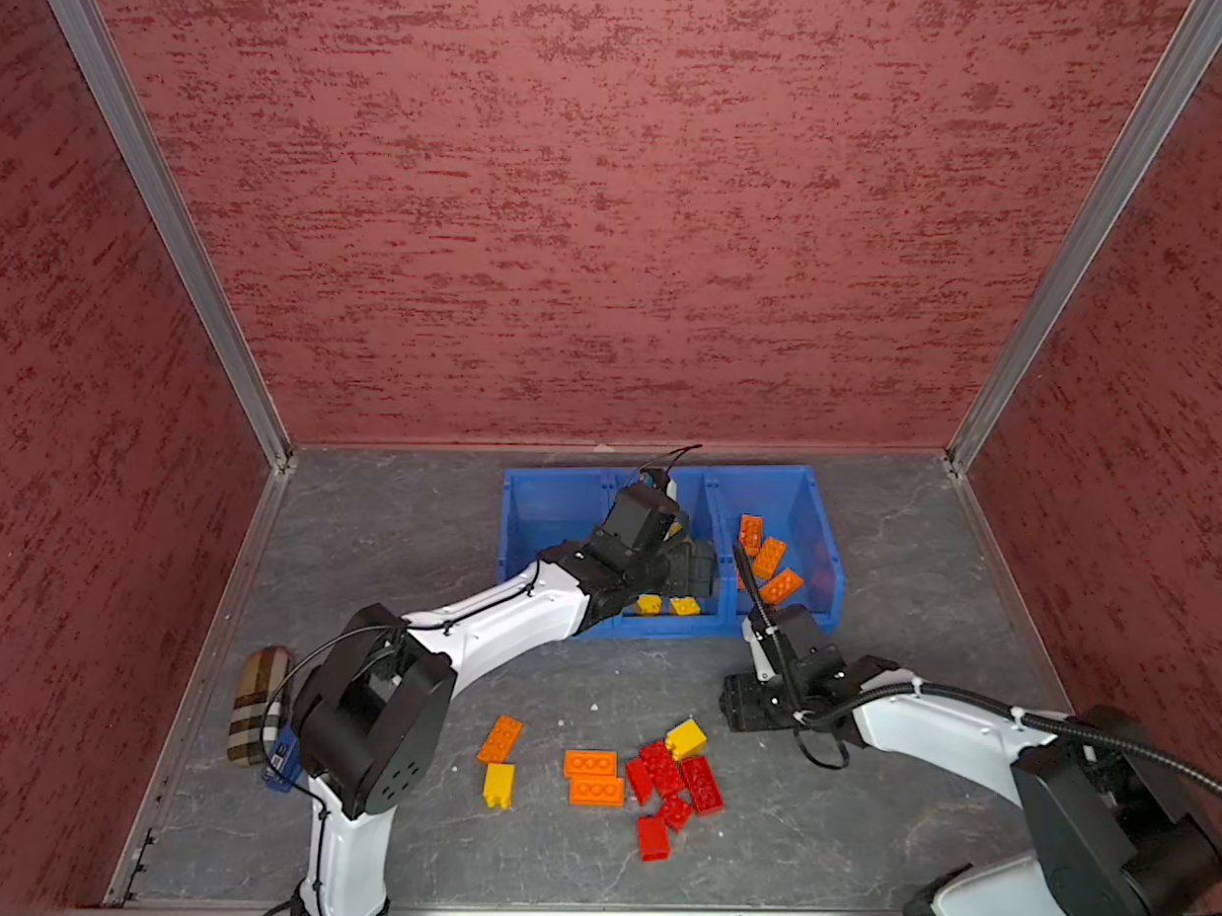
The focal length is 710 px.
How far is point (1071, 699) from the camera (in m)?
1.00
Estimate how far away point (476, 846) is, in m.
0.84
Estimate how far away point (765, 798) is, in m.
0.87
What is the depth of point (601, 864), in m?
0.83
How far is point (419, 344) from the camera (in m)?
1.10
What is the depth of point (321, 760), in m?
0.52
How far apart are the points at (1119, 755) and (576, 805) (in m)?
0.56
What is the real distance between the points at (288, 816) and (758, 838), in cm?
56.1
